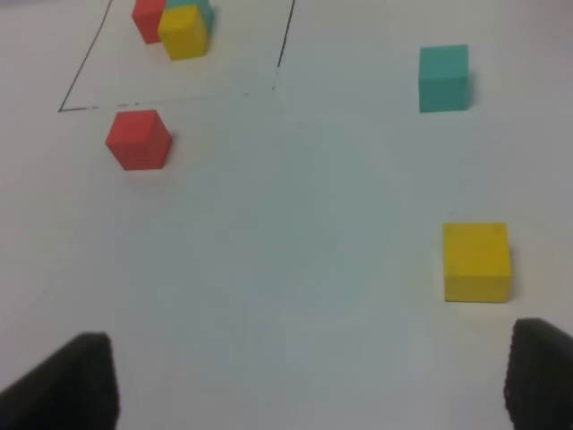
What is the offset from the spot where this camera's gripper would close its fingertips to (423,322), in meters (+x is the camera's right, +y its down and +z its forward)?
(0.085, 0.039, 0.233)

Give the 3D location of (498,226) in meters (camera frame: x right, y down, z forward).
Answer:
(0.132, 0.007, 0.346)

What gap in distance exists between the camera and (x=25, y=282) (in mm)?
426

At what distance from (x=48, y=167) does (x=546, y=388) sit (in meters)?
0.489

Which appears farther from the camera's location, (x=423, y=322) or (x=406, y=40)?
(x=406, y=40)

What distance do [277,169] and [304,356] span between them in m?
0.166

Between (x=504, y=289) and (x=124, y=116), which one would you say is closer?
(x=504, y=289)

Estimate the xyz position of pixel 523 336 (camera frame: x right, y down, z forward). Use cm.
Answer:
(4.7, 2.4, 11.1)

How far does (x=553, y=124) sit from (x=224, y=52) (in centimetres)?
32.1

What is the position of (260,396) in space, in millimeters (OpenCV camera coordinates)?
(-17, 113, 342)

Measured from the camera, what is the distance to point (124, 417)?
1.143 feet

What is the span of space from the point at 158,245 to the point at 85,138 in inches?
6.39

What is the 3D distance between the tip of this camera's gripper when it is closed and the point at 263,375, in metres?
0.241

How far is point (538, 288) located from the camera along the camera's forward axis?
13.91 inches

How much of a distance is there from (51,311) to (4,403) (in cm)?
34.6

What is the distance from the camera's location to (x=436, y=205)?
406 millimetres

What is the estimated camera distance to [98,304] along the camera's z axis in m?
0.403

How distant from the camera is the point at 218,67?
1.814 feet

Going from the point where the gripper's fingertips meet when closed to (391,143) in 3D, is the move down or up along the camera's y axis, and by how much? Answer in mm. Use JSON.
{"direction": "up", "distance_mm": 89}

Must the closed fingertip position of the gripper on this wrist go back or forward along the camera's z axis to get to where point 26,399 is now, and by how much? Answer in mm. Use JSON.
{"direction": "back", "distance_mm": 32}

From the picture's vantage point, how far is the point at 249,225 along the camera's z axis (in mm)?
425

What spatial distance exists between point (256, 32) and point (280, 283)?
308 mm

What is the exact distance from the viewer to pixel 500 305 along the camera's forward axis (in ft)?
1.153

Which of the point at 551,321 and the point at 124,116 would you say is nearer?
the point at 551,321

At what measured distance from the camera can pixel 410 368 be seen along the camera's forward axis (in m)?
0.337
